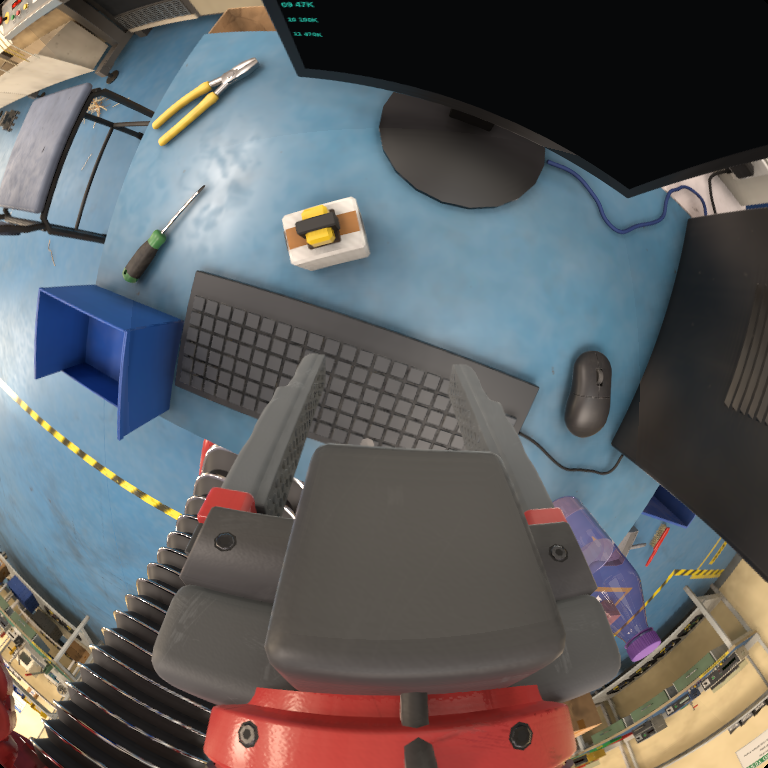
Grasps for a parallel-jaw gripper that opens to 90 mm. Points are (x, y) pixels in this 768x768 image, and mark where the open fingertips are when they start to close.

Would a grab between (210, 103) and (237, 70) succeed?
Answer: No

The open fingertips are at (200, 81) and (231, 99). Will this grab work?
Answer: Yes

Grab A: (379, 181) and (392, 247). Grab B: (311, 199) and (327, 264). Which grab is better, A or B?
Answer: B

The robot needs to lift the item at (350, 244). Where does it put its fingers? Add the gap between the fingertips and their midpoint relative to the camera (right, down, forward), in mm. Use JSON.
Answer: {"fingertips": [[314, 195], [330, 267]], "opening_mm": 71, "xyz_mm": [-55, -138, 266]}

